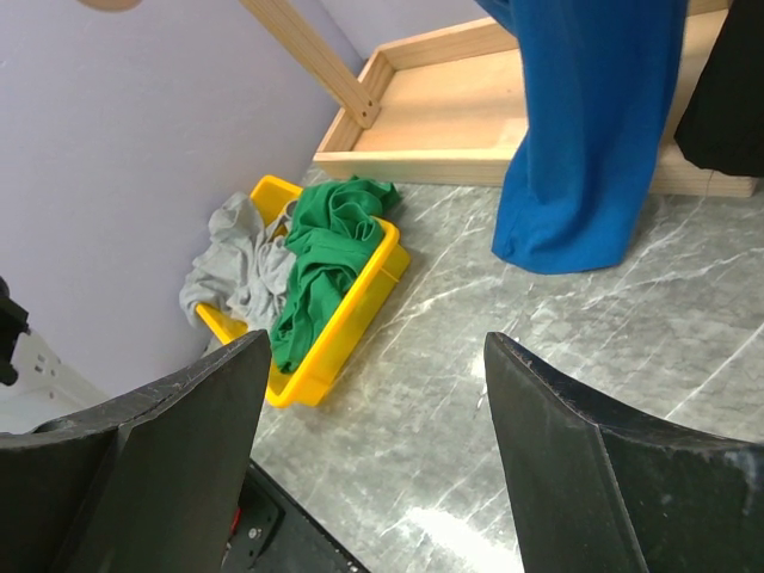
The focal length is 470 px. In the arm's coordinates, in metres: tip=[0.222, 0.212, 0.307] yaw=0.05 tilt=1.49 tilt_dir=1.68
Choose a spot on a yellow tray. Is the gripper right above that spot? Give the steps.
Yellow tray: pixel (303, 387)
Going straight down, the gripper lands at: (627, 491)
Error right in the image ≈ -0.305 m
Error up in the image ≈ 0.136 m
Image right, in the arm's axes = (cos(yaw), sin(yaw)) = (cos(0.05), sin(0.05)) = (0.999, 0.050)
Image up, in the arm's axes = (-sin(yaw), cos(yaw)) = (-0.050, 0.999)
Move = error right · image right + error up · image up = -0.305 · (0.999, 0.050) + 0.136 · (-0.050, 0.999) = (-0.311, 0.121) m
Target = tip + move = (0.222, 0.212) + (-0.311, 0.121) = (-0.089, 0.333) m
Length of the move = √((-0.311)² + 0.121²) = 0.334 m
Lined up (within 0.02 m)? 0.334 ≥ 0.02, so no
